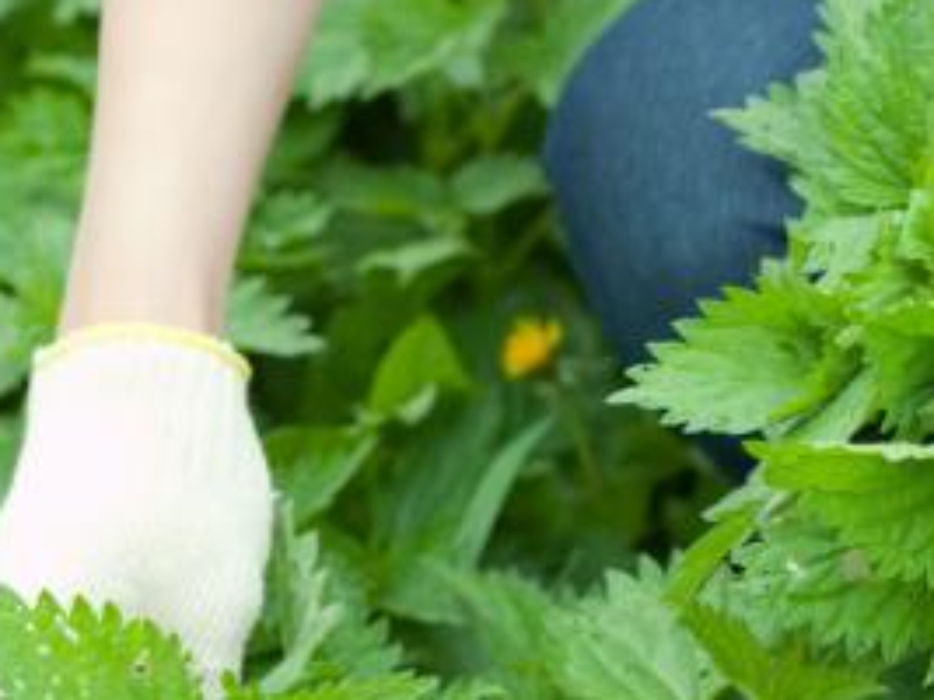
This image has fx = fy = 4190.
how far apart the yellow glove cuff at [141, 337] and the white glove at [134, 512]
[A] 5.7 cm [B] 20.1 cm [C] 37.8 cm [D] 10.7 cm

[A]

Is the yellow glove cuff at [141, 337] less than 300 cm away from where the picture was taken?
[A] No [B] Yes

[B]

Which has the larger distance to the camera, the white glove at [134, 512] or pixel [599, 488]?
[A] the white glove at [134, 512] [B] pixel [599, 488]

[B]

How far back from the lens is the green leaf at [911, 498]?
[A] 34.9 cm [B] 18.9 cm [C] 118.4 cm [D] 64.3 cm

[C]

